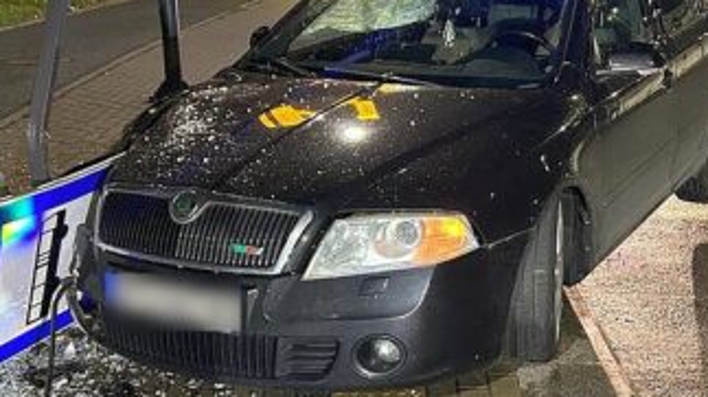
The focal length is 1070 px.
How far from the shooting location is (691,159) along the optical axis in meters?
5.96

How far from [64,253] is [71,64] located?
9.52 metres

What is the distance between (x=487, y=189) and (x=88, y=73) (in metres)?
9.19

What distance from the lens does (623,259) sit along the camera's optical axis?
5.74 meters

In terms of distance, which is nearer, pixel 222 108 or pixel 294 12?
pixel 222 108

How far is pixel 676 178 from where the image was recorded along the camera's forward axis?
18.7ft

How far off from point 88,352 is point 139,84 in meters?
7.07

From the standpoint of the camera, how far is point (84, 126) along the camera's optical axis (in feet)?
29.9

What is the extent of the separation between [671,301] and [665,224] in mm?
1318

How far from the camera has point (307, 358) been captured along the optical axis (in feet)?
11.6

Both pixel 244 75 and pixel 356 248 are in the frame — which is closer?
pixel 356 248

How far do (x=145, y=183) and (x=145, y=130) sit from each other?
0.65 m

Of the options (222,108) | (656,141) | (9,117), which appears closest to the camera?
(222,108)

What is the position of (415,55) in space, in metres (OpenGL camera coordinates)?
(0.28, 0.65, -4.85)

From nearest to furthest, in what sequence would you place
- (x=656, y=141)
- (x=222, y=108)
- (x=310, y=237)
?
1. (x=310, y=237)
2. (x=222, y=108)
3. (x=656, y=141)

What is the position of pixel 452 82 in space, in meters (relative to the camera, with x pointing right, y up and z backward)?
(0.42, 0.49, -4.53)

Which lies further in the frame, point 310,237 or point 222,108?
point 222,108

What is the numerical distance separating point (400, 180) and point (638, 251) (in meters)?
2.67

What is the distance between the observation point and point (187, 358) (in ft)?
12.1

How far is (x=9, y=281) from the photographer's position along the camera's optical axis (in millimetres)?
3907

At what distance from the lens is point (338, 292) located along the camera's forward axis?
350cm

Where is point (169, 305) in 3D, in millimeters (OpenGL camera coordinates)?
(-612, -359, -3647)

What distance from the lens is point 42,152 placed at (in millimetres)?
4992
